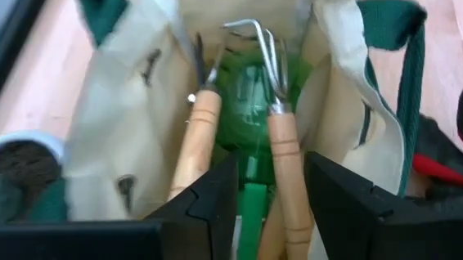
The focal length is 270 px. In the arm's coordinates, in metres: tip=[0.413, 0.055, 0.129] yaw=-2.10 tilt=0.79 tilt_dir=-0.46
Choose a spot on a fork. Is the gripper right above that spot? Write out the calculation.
Fork: pixel (285, 148)
Where the gripper would land: (268, 179)
Error right in the picture ≈ 0.010 m
Error up in the picture ≈ 0.016 m
Picture right, in the arm's axes = (cos(yaw), sin(yaw)) = (cos(-2.10), sin(-2.10)) = (-0.505, -0.863)
Picture up, in the arm's axes = (-sin(yaw), cos(yaw)) = (0.863, -0.505)
Move = error right × picture right + error up × picture up = 0.010 × (-0.505, -0.863) + 0.016 × (0.863, -0.505) = (0.009, -0.017) m
Target = tip + move = (0.413, 0.055) + (0.009, -0.017) = (0.422, 0.038) m
Length of the move = √(0.009² + (-0.017)²) = 0.019 m
Lined up (within 0.02 m)? 0.019 < 0.02, so yes
